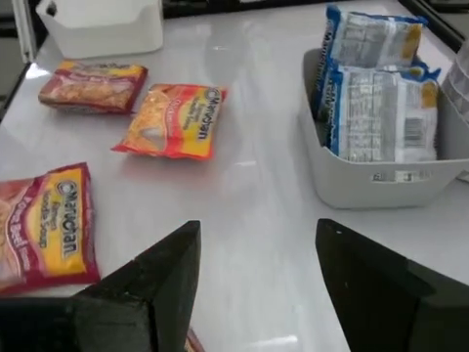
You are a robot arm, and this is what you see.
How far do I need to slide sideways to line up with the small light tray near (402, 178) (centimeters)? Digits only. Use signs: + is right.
+14.8
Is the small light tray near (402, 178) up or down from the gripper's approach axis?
down
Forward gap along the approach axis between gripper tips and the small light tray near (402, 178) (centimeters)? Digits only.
17.3
